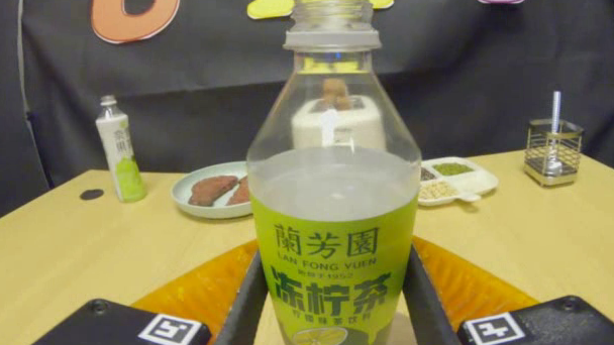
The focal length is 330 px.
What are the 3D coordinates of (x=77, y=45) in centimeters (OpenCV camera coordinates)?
(-64.2, -34.5, 65.1)

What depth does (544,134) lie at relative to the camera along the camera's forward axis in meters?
0.414

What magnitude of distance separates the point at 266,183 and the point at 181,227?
0.397m

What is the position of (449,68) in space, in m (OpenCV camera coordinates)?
(0.314, -0.255, 0.630)

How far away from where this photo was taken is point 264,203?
0.107 meters

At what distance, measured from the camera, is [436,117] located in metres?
0.671

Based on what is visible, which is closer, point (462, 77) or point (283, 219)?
point (283, 219)

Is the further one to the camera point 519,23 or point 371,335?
point 519,23

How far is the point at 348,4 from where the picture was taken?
9.1cm

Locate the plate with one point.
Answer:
(219, 212)

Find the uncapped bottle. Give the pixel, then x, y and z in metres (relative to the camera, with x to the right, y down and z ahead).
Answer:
(332,219), at (0.007, 0.016, 0.097)

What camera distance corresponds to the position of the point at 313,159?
0.101 m

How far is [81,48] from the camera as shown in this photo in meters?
0.655

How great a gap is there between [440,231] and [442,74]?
455mm

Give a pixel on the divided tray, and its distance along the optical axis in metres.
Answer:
(458,180), 0.460 metres

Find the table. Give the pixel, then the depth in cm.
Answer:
(592, 249), 23.2 cm

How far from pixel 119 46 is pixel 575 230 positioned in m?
0.971

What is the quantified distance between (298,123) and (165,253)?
35.8cm

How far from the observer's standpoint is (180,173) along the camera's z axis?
2.480ft

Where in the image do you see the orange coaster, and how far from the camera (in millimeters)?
[481, 290], 95 millimeters

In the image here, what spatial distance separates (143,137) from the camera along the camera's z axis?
2.402 ft

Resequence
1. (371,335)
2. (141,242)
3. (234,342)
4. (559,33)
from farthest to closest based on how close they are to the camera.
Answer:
(559,33) > (141,242) > (371,335) > (234,342)
